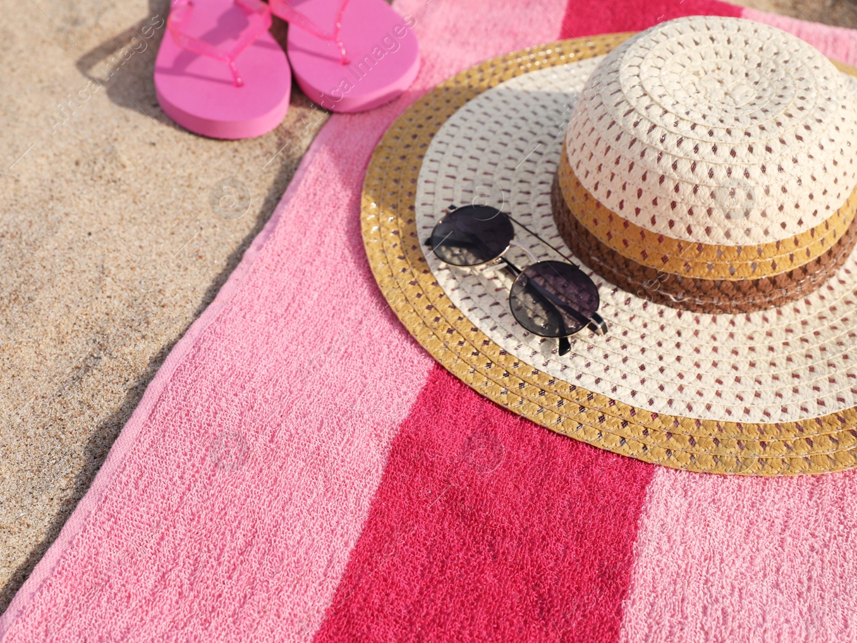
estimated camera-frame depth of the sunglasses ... 57.2 cm.
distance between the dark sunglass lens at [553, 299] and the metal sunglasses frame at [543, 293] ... 0.8 cm.
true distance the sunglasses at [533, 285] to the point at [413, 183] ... 13.0 cm.
